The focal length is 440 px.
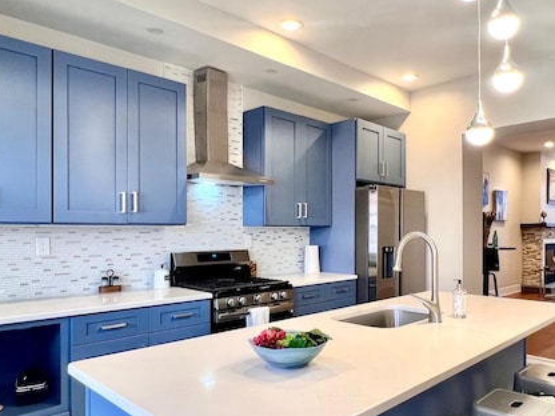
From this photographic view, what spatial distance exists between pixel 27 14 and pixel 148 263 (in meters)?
1.80

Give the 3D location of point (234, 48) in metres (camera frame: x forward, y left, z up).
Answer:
(3.34, 0.31, 1.16)

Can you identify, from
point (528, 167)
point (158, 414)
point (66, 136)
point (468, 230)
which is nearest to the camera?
point (158, 414)

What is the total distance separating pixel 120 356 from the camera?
5.25 feet

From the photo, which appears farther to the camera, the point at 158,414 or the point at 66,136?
the point at 66,136

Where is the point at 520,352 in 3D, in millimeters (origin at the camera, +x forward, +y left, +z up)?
(2542, -1467, -871)

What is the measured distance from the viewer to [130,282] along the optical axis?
3362 millimetres

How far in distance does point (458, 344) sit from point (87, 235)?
8.34 ft

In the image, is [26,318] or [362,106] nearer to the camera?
[26,318]

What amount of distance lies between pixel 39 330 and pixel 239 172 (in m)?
1.78

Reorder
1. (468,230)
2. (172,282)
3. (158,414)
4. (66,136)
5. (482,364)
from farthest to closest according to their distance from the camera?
1. (468,230)
2. (172,282)
3. (66,136)
4. (482,364)
5. (158,414)

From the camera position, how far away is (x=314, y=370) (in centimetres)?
142

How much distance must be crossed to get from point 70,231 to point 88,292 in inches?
17.5

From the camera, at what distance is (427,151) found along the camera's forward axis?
4.69m

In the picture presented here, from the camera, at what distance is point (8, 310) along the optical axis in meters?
2.49

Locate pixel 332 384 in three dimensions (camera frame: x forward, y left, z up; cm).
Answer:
(127, -16, -52)

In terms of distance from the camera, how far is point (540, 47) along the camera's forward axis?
3.69 meters

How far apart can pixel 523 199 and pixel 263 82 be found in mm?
7029

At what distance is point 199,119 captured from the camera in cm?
376

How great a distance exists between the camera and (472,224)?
451cm

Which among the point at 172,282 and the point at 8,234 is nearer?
the point at 8,234

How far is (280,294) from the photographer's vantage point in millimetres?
3504

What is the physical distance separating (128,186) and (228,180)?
2.54ft
